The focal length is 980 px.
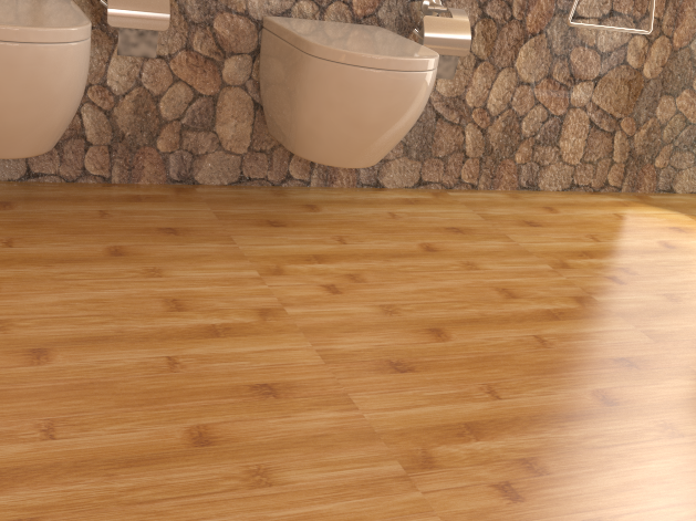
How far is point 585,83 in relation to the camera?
128 inches

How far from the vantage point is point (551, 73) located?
3.18 m

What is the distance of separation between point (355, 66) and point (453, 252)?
59cm

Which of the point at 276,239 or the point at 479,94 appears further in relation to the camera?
the point at 479,94

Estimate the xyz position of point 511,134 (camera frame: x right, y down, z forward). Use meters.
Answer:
(0.54, -0.42, 3.22)

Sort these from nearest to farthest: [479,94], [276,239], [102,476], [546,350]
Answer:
[102,476] < [546,350] < [276,239] < [479,94]

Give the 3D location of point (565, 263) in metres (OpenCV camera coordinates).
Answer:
(0.61, 0.01, 2.71)

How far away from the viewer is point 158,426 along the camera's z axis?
1.66m

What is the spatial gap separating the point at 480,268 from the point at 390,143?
0.41m

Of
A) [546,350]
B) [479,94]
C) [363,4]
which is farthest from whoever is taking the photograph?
[479,94]

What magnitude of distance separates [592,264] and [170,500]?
5.30 ft

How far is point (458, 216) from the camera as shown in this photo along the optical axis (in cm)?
299

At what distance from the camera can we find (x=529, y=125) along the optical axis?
323cm

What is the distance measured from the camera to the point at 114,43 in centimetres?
265

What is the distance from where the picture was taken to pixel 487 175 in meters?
3.24

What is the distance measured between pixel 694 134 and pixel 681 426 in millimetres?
1884

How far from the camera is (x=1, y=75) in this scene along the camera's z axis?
6.91ft

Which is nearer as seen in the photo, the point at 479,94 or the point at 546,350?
the point at 546,350

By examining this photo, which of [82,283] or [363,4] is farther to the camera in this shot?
[363,4]

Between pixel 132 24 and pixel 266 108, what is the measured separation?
0.48 metres

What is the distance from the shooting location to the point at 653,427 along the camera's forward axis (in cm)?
188

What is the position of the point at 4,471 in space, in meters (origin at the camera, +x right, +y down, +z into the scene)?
(-0.51, 0.32, 1.49)

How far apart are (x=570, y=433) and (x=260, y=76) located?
4.79ft
